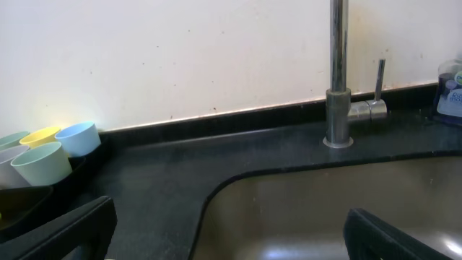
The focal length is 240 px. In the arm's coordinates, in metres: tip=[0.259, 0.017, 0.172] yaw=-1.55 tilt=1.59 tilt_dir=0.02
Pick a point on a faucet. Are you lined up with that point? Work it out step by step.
Faucet: pixel (337, 80)
Spot straight below the gripper: below the image
Error right in the image ≈ 0.152 m
Error up in the image ≈ 0.296 m
Image right, in the arm's axes = (cos(yaw), sin(yaw)) = (cos(-1.55), sin(-1.55)) = (0.021, -1.000)
Image up, in the arm's axes = (-sin(yaw), cos(yaw)) = (1.000, 0.021)
Move = error right · image right + error up · image up = 0.152 · (0.021, -1.000) + 0.296 · (1.000, 0.021) = (0.299, -0.146) m
Goal = tip + move = (0.259, 0.017) + (0.299, -0.146) = (0.558, -0.129) m
Distance to move = √(0.299² + (-0.146)²) = 0.333 m
Lined up (within 0.02 m)? 0.333 ≥ 0.02, so no
